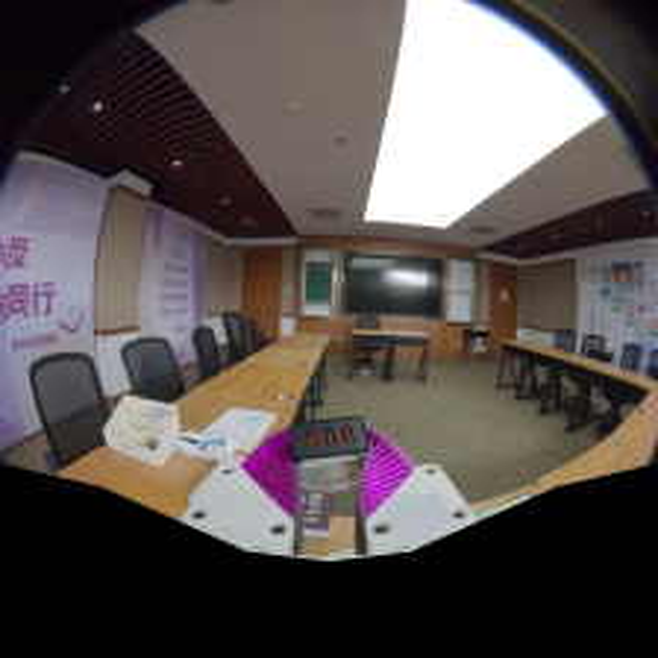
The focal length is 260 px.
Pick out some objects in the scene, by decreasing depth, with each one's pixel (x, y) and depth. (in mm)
wooden door: [262, 265]; 5819 mm
green chalkboard: [318, 277]; 5640 mm
large black screen: [398, 286]; 5537 mm
wooden door: [503, 277]; 5463 mm
wooden desk: [468, 336]; 5295 mm
black mesh chair: [359, 342]; 3820 mm
wooden desk: [392, 339]; 3769 mm
black mesh chair: [251, 327]; 3225 mm
black mesh chair: [233, 324]; 2623 mm
black mesh chair: [207, 348]; 1897 mm
black mesh chair: [154, 374]; 1262 mm
white paper sheet: [242, 427]; 762 mm
white box: [133, 418]; 521 mm
wooden desk: [165, 489]; 395 mm

